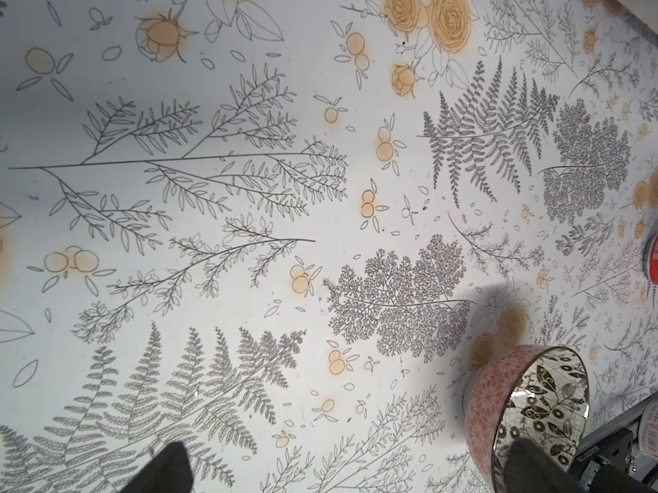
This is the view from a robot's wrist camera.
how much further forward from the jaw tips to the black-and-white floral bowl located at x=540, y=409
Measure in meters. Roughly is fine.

About 0.17 meters

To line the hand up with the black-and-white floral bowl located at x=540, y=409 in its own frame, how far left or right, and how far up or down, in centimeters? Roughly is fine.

17 centimeters to the right, 18 centimeters down

